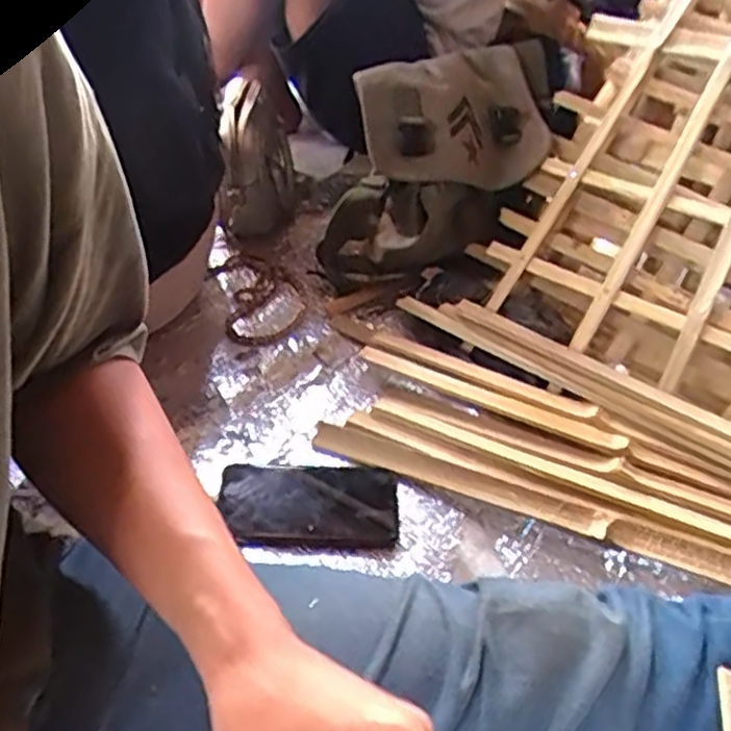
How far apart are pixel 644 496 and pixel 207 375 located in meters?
0.438

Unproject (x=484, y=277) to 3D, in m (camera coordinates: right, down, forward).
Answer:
(0.138, -0.102, 0.870)

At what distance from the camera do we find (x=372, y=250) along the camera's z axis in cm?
93.9

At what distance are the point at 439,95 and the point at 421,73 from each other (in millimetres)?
34

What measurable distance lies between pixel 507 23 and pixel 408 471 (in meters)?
0.746

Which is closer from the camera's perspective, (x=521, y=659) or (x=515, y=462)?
(x=521, y=659)

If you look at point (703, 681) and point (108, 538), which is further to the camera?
point (703, 681)

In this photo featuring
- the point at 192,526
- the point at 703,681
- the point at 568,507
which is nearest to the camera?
the point at 192,526

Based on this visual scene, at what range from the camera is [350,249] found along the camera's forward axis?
955 mm

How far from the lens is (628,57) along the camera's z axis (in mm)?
917

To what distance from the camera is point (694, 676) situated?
48.7cm

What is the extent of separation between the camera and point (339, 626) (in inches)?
17.40

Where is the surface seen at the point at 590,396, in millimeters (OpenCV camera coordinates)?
(229, 31, 762)

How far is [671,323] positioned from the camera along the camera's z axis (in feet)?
2.617

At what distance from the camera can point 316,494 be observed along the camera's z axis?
66.6 cm

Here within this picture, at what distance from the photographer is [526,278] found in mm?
875

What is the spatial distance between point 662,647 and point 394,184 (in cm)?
54.2

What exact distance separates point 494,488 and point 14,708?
445mm

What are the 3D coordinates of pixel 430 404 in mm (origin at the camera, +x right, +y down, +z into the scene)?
(67, 40, 777)

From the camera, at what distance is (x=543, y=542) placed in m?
0.669

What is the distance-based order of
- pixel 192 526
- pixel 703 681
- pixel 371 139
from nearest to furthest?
pixel 192 526, pixel 703 681, pixel 371 139

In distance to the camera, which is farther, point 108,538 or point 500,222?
point 500,222

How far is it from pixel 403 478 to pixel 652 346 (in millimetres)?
317
